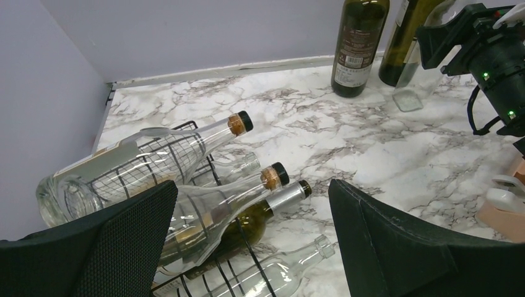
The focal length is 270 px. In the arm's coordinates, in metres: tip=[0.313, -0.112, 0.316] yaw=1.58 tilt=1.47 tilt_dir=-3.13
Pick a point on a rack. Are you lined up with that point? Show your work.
Rack: at (208, 168)
Spot straight below the gripper: (272, 278)
Offset right in the picture ≈ -0.111 m
Offset up in the picture ≈ 0.187 m
Picture right, in the arm's axes = (cos(yaw), sin(yaw)) = (cos(1.58), sin(1.58)) = (-0.009, 1.000)
Picture up, in the arm's axes = (-sin(yaw), cos(yaw)) = (-1.000, -0.009)
Move = offset right × picture right + offset up × picture up = -0.111 × (-0.009, 1.000) + 0.187 × (-1.000, -0.009) = (-0.186, -0.113) m
Goal = tip + move = (0.313, -0.112) + (-0.186, -0.113) = (0.127, -0.225) m
Length of the move = √((-0.186)² + (-0.113)²) = 0.218 m
Lined up (within 0.02 m)? 0.218 ≥ 0.02, so no
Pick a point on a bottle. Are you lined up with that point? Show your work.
Bottle: at (365, 12)
Spot straight below the gripper: (272, 278)
Offset right in the picture ≈ 0.165 m
Offset up in the picture ≈ 0.349 m
Picture right, in the arm's axes = (cos(yaw), sin(yaw)) = (cos(1.58), sin(1.58)) = (-0.009, 1.000)
Picture up, in the arm's axes = (-sin(yaw), cos(yaw)) = (-1.000, -0.009)
Move = offset right × picture right + offset up × picture up = 0.165 × (-0.009, 1.000) + 0.349 × (-1.000, -0.009) = (-0.350, 0.162) m
Goal = tip + move = (0.313, -0.112) + (-0.350, 0.162) = (-0.037, 0.050) m
Length of the move = √((-0.350)² + 0.162²) = 0.386 m
Lined up (within 0.02 m)? 0.386 ≥ 0.02, so no
